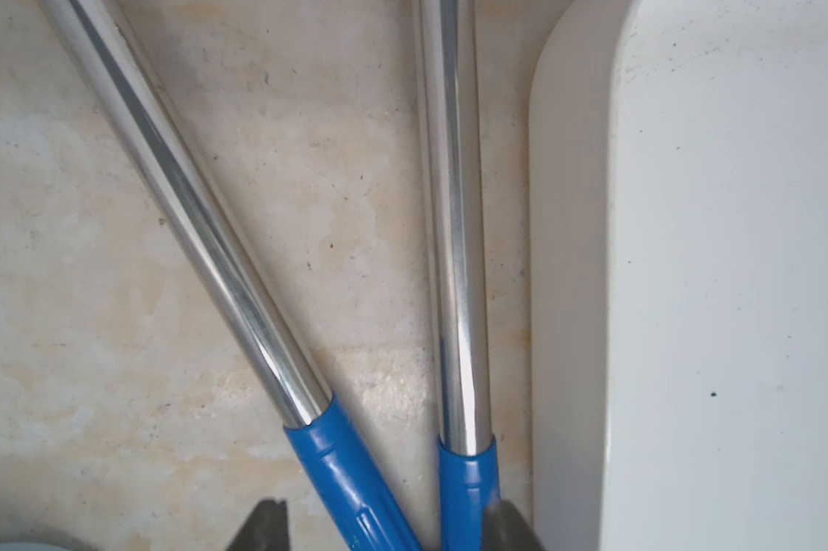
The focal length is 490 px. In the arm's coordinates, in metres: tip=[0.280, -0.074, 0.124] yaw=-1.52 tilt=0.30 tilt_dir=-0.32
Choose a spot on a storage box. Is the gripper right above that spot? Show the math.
Storage box: at (793, 229)
Where the gripper would land: (334, 298)
Gap right in the picture ≈ 0.195 m
Gap up in the picture ≈ 0.024 m
Picture right, in the arm's axes = (cos(yaw), sin(yaw)) = (cos(-1.52), sin(-1.52)) = (0.051, -0.999)
Picture up, in the arm's axes = (-sin(yaw), cos(yaw)) = (0.999, 0.051)
Move = gap right * picture right + gap up * picture up = 0.195 * (0.051, -0.999) + 0.024 * (0.999, 0.051) = (0.034, -0.194) m
Target = tip + move = (0.280, -0.074) + (0.034, -0.194) = (0.314, -0.268) m
Length of the move = sqrt(0.034^2 + (-0.194)^2) = 0.197 m
Lined up (within 0.02 m)? 0.197 >= 0.02, so no
